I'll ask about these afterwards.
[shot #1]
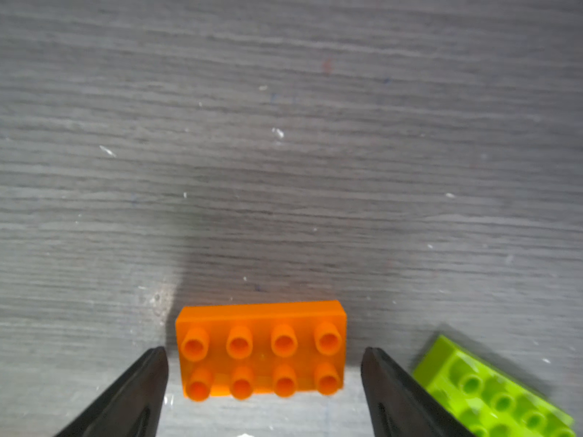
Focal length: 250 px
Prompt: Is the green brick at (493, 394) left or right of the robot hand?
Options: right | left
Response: right

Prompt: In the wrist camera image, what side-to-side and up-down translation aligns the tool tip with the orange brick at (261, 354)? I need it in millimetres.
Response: left: 5 mm and up: 7 mm

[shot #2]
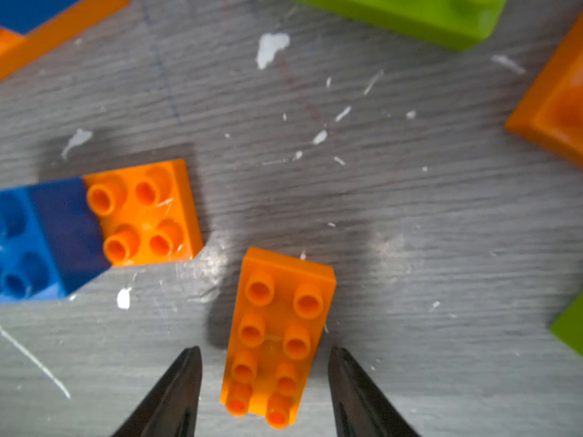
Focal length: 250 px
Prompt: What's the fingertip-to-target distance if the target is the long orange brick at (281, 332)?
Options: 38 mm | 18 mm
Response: 18 mm

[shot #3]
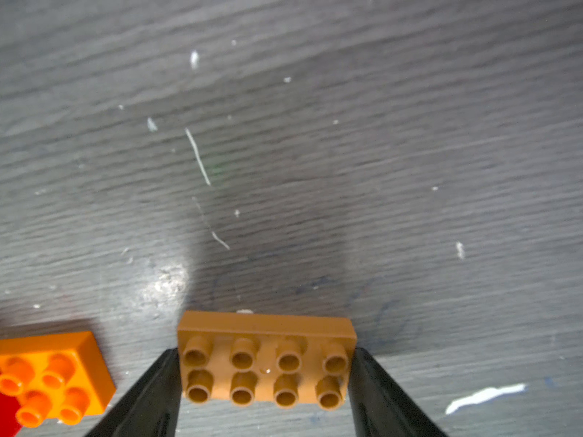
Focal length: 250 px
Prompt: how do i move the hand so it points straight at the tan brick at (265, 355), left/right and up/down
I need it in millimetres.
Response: left: 3 mm and up: 9 mm

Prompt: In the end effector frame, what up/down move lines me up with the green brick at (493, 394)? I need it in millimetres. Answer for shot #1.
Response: down: 9 mm

